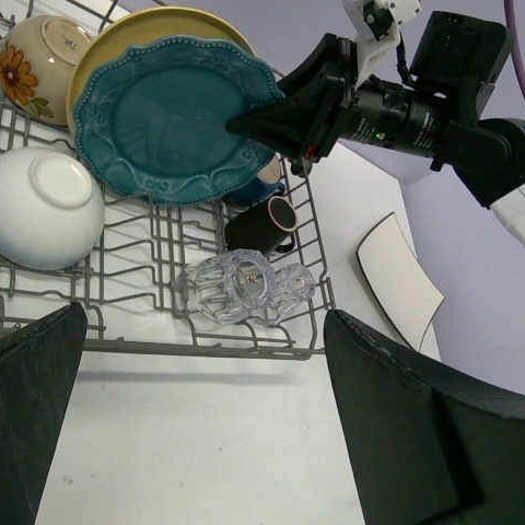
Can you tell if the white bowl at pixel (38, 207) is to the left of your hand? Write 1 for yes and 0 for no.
1

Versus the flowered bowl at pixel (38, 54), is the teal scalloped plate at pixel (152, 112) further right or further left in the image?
right

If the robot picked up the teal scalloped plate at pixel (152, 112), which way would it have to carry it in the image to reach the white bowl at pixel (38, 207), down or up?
down

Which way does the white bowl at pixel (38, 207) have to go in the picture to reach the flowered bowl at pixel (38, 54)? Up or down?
up

